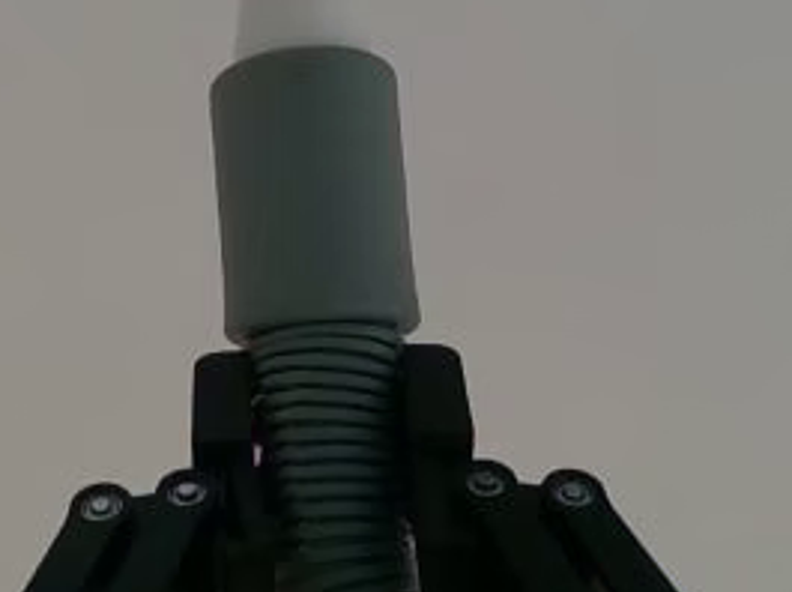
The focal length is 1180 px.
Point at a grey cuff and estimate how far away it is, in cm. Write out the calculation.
Position in the image: (312, 186)
Endpoints: (303, 45), (321, 320)
Apparent span = sqrt((321 - 303)**2 + (320 - 45)**2) = 276 px
Physical span ~ 3.9 cm
Distance = focal length * physical span / apparent span = 1180 * 3.9 / 276 = 16.7 cm
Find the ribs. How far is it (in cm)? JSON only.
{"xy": [330, 494], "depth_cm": 15.8}
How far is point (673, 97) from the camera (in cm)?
47.9
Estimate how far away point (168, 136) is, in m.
0.490
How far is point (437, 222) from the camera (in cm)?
48.5
